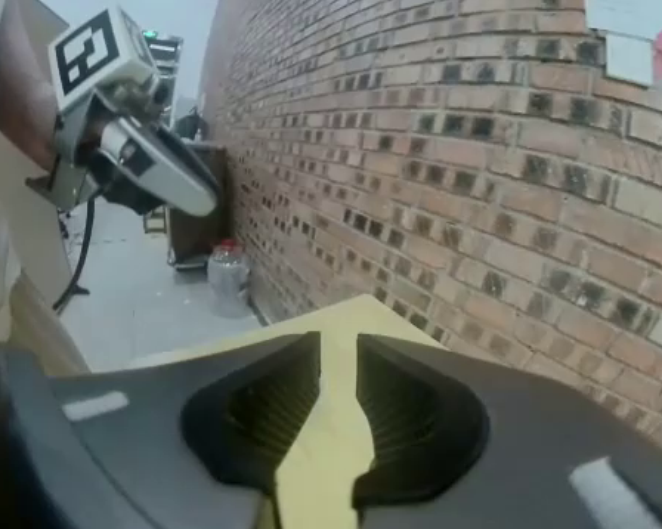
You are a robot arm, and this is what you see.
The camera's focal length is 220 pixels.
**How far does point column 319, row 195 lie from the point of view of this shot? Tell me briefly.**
Point column 319, row 195 appears at a camera distance of 78.3 centimeters.

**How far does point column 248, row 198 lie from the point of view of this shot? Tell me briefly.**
Point column 248, row 198 appears at a camera distance of 136.4 centimeters.

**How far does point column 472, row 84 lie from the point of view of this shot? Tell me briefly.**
Point column 472, row 84 appears at a camera distance of 32.0 centimeters.

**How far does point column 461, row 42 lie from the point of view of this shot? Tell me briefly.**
Point column 461, row 42 appears at a camera distance of 29.4 centimeters.

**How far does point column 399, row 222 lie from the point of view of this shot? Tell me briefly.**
Point column 399, row 222 appears at a camera distance of 55.0 centimeters.

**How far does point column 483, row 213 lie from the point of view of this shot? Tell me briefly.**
Point column 483, row 213 appears at a camera distance of 38.5 centimeters.

